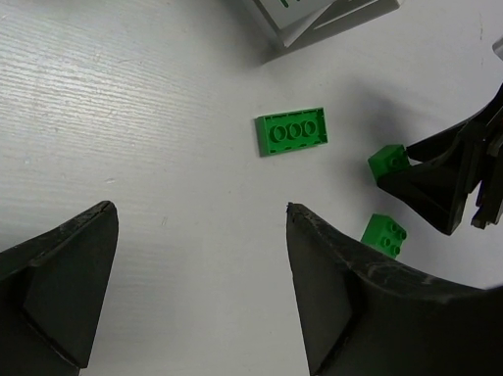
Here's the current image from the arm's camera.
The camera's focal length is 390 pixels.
fingertips to the small green block at 301,129 along approach axis = 5.9 in
the small green block at 301,129 left/right of gripper = right
